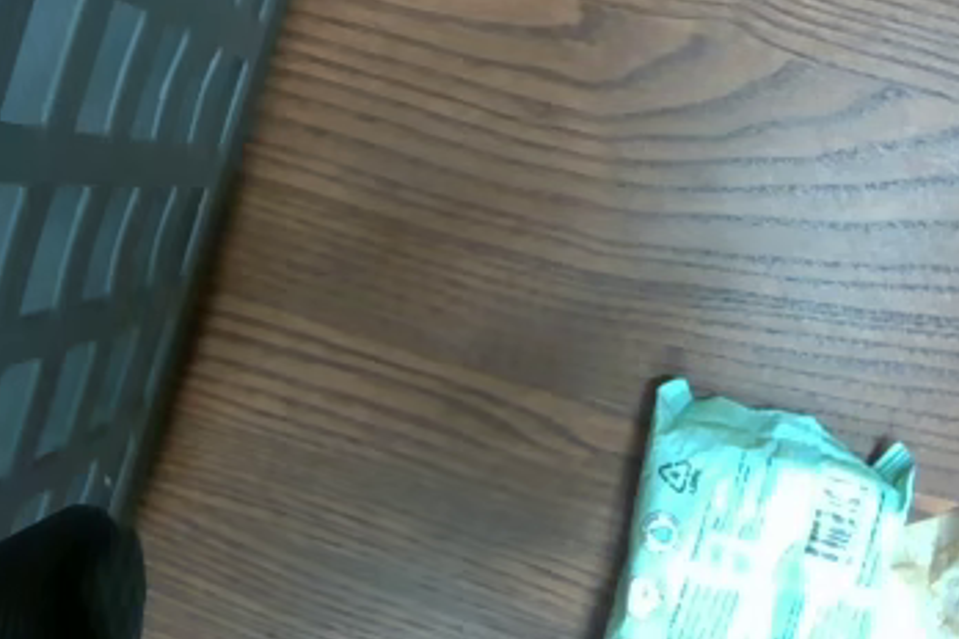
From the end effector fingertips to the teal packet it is 179 millimeters.
